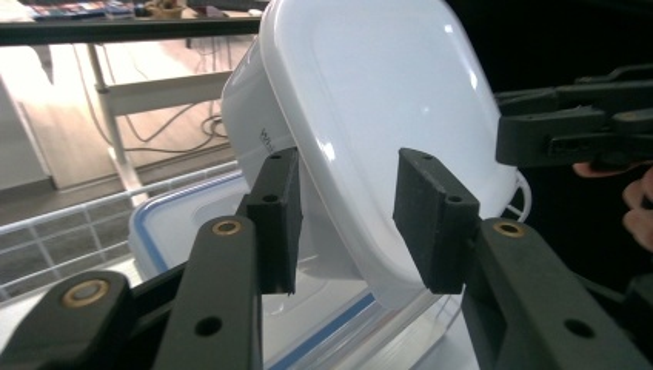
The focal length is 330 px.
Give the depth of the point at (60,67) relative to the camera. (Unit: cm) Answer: 196 centimetres
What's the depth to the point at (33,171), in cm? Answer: 132 centimetres
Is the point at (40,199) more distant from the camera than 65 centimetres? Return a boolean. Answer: true
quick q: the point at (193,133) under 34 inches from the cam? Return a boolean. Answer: false
